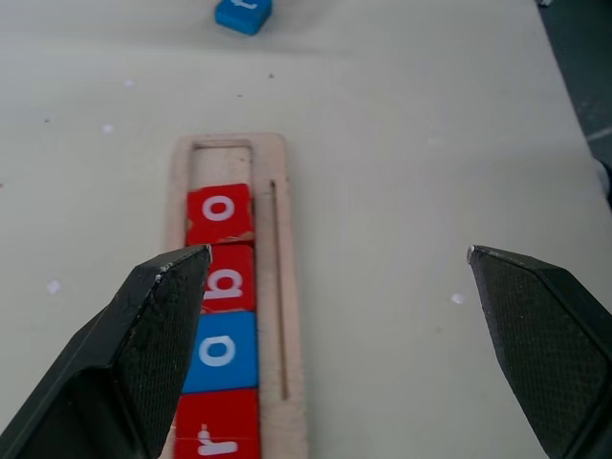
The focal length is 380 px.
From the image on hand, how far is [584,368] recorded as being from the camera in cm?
6.2

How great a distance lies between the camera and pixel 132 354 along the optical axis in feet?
0.201

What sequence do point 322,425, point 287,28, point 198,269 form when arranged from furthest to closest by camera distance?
1. point 287,28
2. point 322,425
3. point 198,269

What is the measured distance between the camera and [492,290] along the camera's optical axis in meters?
0.089

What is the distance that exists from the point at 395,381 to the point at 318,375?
3.2 centimetres

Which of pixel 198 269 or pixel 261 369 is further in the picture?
pixel 261 369

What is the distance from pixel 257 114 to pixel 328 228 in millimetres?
83

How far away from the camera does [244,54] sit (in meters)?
0.241

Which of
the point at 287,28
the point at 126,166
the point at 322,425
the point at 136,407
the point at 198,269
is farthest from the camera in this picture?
the point at 287,28

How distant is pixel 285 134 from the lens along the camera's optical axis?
0.215m

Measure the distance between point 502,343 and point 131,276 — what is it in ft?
0.268

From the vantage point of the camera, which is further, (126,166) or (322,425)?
(126,166)

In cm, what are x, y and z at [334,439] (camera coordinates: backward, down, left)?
(-14.7, 8.2, -1.1)

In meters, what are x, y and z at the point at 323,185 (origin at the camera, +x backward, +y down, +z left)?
(-0.201, -0.025, -0.010)

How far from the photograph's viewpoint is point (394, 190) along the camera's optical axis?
0.201m

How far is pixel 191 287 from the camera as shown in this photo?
0.087 metres

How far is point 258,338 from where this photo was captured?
15.9cm

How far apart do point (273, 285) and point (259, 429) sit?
59mm

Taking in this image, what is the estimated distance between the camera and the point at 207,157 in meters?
0.203

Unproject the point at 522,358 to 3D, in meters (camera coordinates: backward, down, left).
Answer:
(-0.079, 0.027, -0.046)

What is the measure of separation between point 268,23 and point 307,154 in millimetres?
112

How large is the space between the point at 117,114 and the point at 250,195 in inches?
3.95
